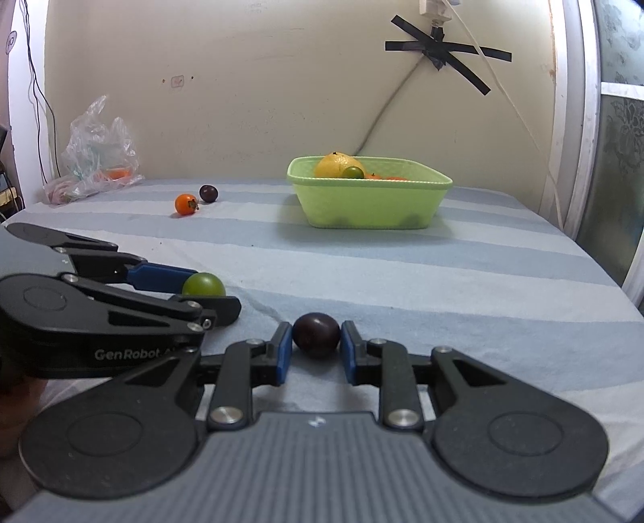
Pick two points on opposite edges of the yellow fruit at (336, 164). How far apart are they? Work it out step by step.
Real size ≈ 5.4 cm
Edges: (317, 164), (362, 164)
Size in the image = 362 - 317 = 45 px
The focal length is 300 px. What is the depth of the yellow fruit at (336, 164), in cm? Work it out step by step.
Distance from the camera = focal length * real size / size in the image = 300 * 5.4 / 45 = 36.0 cm
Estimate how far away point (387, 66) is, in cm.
42.3
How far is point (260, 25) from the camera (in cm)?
41.7
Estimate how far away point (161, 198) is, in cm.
43.6
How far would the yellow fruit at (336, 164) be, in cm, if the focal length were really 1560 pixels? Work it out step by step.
Distance from the camera = focal length * real size / size in the image = 1560 * 5.4 / 45 = 187.2 cm
